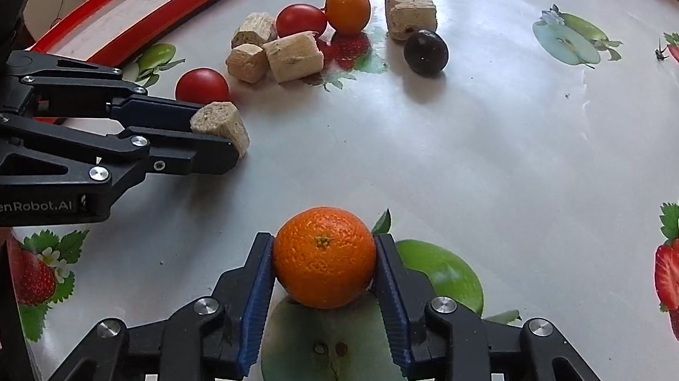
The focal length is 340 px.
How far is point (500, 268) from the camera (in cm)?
11.9
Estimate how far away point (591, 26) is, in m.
0.20
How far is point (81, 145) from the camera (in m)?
0.10
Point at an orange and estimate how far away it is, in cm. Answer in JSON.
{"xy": [324, 256], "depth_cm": 10.1}
